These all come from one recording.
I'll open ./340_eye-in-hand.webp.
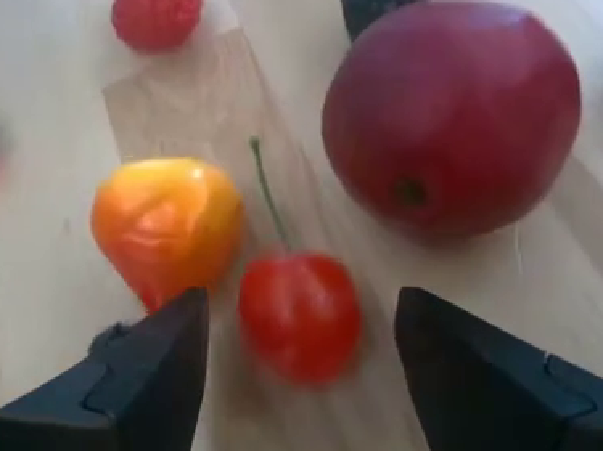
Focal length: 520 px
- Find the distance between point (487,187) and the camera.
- Approximately 3.6 in
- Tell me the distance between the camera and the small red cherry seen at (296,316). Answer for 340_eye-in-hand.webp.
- Approximately 4.0 in
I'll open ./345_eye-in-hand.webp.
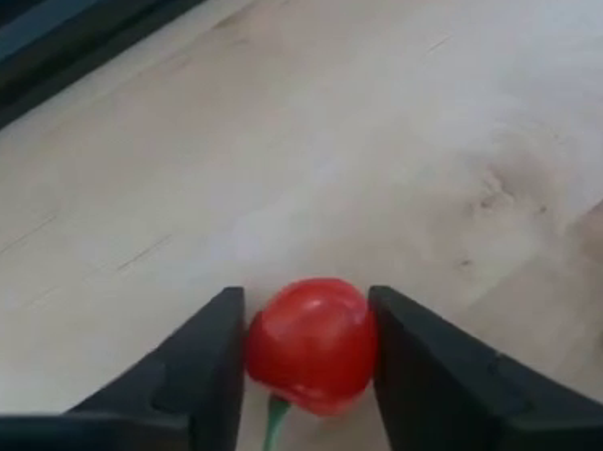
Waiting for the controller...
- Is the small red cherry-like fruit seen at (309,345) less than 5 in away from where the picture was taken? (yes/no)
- Yes
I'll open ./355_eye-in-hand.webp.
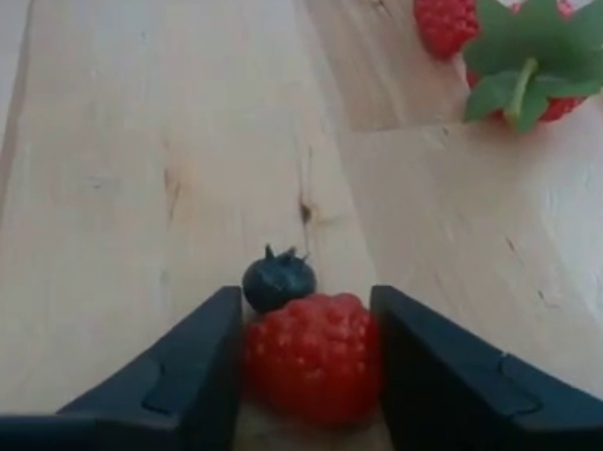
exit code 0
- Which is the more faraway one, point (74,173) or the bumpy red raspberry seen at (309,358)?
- Point (74,173)
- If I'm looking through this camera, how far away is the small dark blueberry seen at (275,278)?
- Approximately 4.0 in
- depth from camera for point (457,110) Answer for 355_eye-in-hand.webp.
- Approximately 5.5 in
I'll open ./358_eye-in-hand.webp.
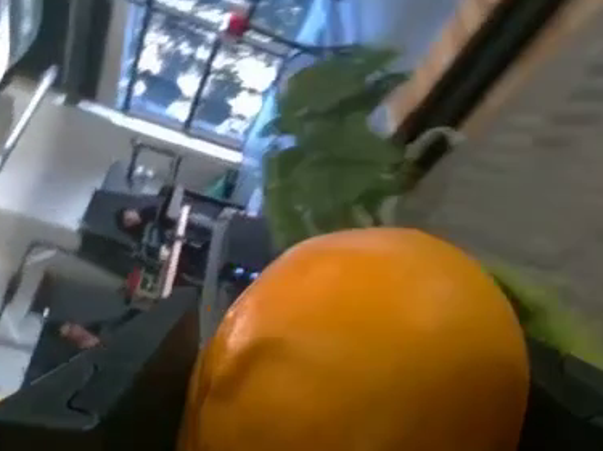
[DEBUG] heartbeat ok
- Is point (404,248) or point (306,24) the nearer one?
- Point (404,248)
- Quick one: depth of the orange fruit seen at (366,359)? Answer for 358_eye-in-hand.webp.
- Approximately 2.6 in
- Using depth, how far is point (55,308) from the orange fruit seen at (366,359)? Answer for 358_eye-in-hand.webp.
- Approximately 159.6 in
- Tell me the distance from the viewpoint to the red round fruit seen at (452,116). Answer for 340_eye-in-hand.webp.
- Approximately 3.5 in
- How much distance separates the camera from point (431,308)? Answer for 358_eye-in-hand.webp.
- Approximately 2.7 in
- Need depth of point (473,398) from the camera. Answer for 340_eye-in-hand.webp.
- Approximately 3.1 in
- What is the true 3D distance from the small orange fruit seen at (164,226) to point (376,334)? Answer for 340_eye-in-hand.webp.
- Approximately 2.0 in
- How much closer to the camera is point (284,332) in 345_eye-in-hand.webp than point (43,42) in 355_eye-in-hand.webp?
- 2.2 in
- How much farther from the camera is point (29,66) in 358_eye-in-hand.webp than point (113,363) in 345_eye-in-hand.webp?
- 179.1 in
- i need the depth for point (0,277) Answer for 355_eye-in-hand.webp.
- Approximately 4.2 in
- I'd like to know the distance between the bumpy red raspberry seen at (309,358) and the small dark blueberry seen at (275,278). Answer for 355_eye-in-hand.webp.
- Approximately 0.7 in
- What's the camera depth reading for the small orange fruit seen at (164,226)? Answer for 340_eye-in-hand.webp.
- Approximately 4.0 in
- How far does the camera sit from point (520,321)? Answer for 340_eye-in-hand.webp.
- Approximately 4.4 in
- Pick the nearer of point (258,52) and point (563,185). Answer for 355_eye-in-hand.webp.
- Point (563,185)
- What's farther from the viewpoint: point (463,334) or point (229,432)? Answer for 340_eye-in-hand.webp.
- Point (229,432)
